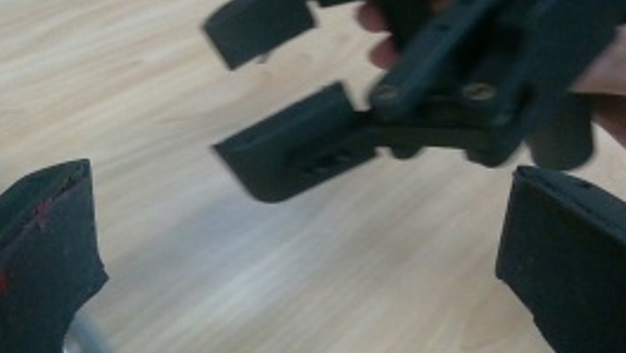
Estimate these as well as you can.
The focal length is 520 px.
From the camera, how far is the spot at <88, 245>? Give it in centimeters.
That's 9.1 centimeters.

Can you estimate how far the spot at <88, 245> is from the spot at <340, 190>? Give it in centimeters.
Just about 25.2 centimeters.

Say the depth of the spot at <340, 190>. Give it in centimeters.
That's 33.6 centimeters.

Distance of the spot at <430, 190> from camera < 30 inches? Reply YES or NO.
YES

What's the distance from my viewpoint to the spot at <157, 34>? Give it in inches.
15.1 inches.

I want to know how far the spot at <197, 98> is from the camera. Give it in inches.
I'd say 13.9 inches.

